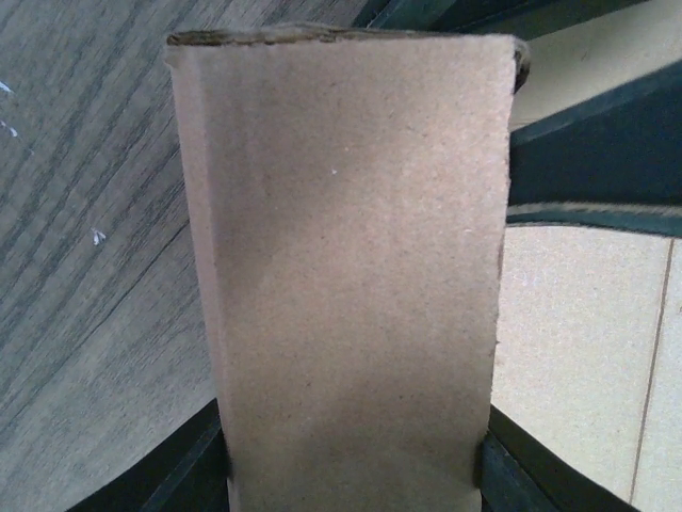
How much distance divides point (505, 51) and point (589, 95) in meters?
0.115

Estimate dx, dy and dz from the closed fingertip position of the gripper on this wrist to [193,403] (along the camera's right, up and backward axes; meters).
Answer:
(-0.065, -0.026, -0.080)

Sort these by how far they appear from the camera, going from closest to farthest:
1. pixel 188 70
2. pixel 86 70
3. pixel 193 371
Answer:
pixel 188 70, pixel 86 70, pixel 193 371

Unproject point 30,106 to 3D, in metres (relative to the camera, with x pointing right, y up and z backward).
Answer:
(-0.114, 0.056, -0.150)

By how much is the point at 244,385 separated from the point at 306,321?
1.4 centimetres

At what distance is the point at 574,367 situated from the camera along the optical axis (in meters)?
0.166

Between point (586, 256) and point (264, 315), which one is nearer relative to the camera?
point (264, 315)

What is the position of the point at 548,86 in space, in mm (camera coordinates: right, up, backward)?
(70, 60, -143)

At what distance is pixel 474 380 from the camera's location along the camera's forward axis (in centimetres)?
6.4

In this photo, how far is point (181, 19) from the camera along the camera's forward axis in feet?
0.466

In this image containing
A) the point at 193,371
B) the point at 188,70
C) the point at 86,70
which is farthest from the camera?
the point at 193,371

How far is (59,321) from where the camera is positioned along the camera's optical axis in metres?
0.168

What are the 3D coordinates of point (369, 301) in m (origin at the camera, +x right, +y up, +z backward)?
(0.003, -0.006, -0.061)

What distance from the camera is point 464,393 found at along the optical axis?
64 mm

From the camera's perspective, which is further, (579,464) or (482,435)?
(579,464)

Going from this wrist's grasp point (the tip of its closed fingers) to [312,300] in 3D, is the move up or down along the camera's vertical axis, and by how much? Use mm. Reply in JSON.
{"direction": "up", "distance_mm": 29}

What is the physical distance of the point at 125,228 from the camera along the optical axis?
0.522 ft

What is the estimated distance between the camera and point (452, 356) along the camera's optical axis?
6.3 cm

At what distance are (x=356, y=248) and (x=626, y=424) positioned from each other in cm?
17.5

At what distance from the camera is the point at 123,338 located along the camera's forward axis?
169mm

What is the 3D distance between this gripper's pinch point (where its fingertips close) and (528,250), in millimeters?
99

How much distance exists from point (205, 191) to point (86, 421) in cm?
17.2

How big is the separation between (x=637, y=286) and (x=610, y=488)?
3.53 inches

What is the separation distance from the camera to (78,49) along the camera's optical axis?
0.476 feet

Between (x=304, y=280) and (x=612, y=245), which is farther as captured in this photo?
(x=612, y=245)

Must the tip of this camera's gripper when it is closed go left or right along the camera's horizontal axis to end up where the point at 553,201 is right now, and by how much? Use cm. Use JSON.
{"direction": "right", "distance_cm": 2.7}

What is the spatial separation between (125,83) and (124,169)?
3.0 centimetres
